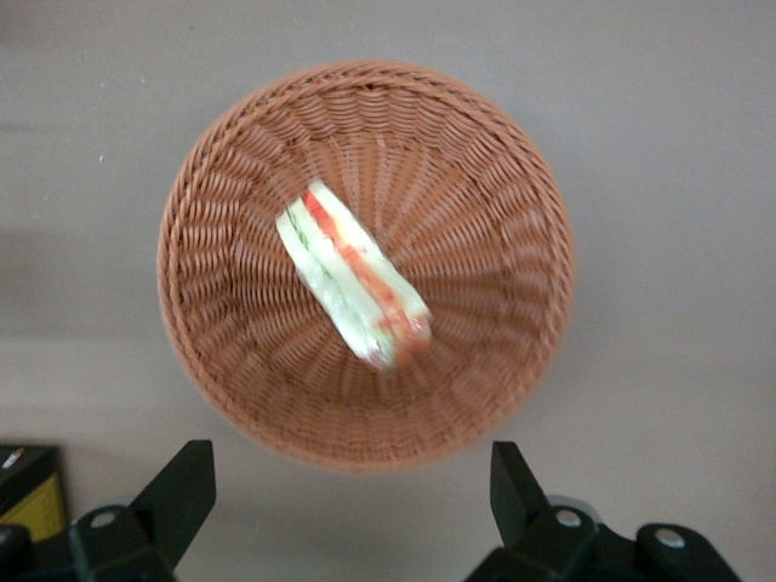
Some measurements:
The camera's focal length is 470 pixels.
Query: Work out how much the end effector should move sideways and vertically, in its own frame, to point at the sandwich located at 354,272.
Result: left: 9 millimeters, up: 46 millimeters
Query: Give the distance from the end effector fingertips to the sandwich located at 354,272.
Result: 141 millimeters
